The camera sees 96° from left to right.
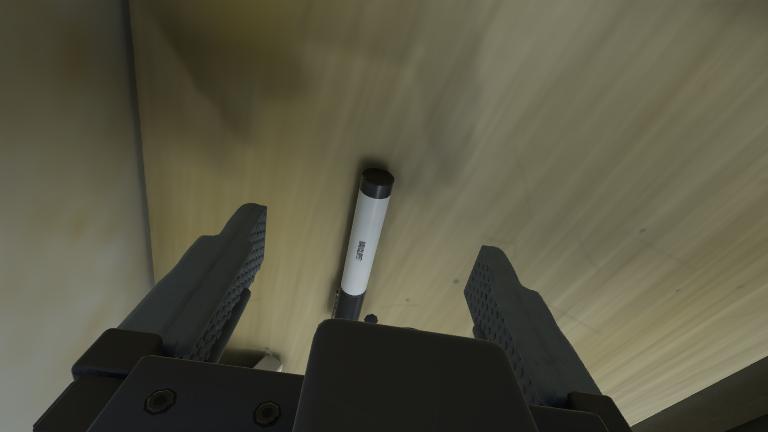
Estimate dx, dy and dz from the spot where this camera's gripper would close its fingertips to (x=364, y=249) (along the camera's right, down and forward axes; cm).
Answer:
(-0.6, 0.3, 4.2)

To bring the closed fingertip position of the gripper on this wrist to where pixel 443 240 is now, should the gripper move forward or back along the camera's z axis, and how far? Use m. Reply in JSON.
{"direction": "forward", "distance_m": 0.059}

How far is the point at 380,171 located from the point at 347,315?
0.108 meters

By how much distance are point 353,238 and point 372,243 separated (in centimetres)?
1.1

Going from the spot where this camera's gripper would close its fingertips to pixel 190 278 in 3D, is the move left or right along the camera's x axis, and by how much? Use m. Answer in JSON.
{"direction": "left", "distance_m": 0.049}

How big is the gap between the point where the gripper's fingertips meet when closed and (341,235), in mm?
63

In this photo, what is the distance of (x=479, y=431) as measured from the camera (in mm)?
42

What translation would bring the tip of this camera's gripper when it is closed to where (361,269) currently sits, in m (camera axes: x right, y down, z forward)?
(-0.008, 0.016, 0.052)

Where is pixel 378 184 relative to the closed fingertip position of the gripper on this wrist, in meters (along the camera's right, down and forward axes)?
(0.003, -0.032, 0.016)

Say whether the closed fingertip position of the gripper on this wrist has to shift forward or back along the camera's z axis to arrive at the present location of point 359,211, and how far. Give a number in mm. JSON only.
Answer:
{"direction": "forward", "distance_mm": 29}

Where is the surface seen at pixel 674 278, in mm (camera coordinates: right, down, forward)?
(194, 42, 231)

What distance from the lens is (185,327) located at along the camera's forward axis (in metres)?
0.085

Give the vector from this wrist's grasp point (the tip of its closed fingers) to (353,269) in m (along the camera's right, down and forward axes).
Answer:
(-0.013, 0.016, 0.053)

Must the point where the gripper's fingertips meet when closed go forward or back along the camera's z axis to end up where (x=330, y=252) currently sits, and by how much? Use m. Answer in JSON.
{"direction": "forward", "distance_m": 0.068}

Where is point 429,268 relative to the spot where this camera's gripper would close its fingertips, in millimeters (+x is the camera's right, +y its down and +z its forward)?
(36, 19, 74)

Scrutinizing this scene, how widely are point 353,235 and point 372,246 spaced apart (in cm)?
1.3

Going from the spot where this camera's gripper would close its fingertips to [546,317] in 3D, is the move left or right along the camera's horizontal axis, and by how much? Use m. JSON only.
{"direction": "right", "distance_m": 0.060}

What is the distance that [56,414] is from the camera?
62 mm

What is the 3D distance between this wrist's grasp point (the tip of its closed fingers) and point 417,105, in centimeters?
7.2

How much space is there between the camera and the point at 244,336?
0.287 metres
